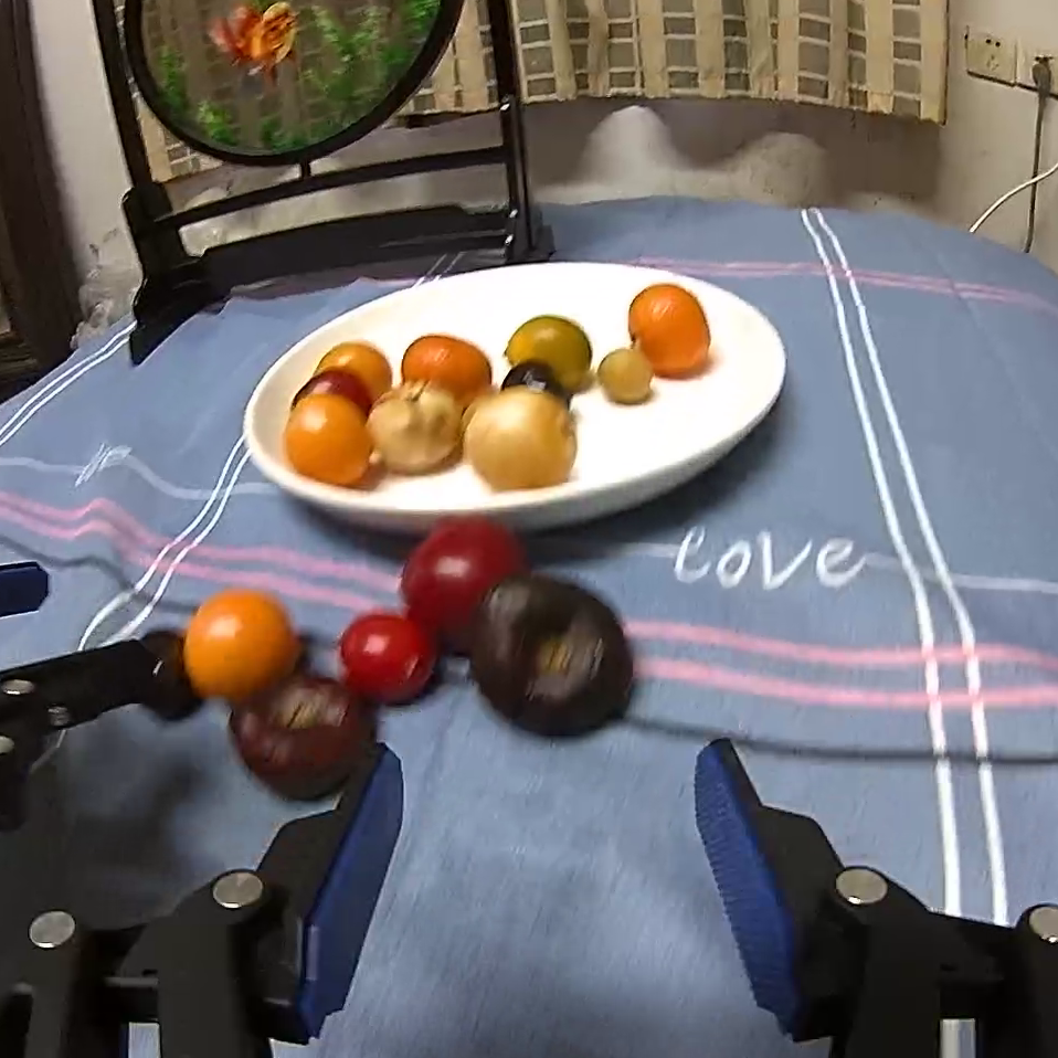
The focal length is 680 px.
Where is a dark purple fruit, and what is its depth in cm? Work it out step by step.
Location: (552, 664)
Edges: (474, 636), (633, 679)
Span in the image = √((633 − 474)² + (679 − 636)²) = 165 px
True span ≈ 4.6 cm
Depth = focal length × true span ÷ span in the image = 680 × 4.6 ÷ 165 = 19.0 cm
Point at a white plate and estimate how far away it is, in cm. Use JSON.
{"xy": [742, 374], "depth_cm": 30.1}
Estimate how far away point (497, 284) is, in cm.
39.4
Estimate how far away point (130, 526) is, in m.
0.287
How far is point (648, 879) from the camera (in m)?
0.159
